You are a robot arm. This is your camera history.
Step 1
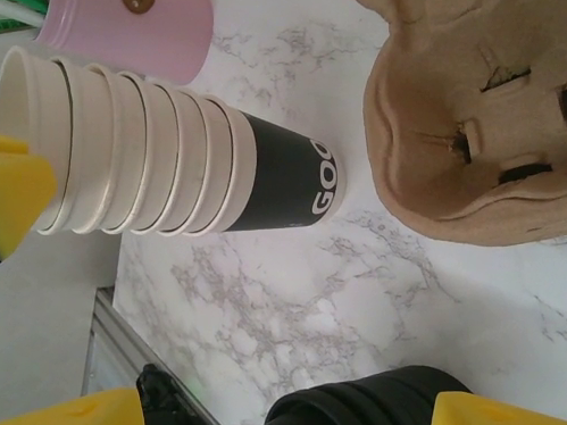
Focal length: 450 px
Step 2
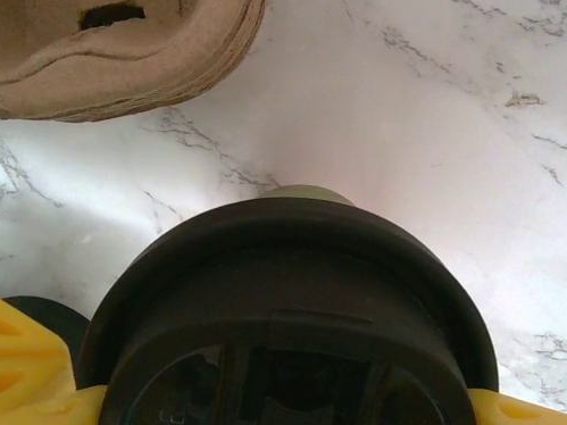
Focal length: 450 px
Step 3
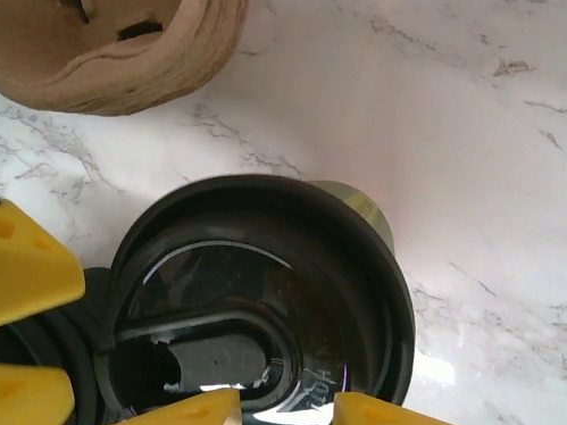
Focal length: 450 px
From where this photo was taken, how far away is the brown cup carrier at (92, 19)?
20.0 cm

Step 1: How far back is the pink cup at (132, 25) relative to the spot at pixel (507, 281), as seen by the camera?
20.3 cm

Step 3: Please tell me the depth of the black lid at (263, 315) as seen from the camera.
10.4 cm

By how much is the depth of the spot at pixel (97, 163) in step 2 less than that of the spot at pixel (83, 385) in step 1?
53.2 cm

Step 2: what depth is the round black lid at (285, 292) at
7.1 cm

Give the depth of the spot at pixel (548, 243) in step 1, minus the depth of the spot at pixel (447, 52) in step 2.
4.5 cm

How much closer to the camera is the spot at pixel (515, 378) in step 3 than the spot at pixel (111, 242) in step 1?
49.6 cm

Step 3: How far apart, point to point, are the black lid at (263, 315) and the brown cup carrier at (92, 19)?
16.5 cm

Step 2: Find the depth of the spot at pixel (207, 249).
8.3 cm

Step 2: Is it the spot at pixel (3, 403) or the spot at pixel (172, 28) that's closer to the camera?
the spot at pixel (3, 403)

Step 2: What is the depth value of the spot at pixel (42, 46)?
15.0 cm

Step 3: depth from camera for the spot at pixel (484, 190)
19.9 cm

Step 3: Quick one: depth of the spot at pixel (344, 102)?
21.1 cm

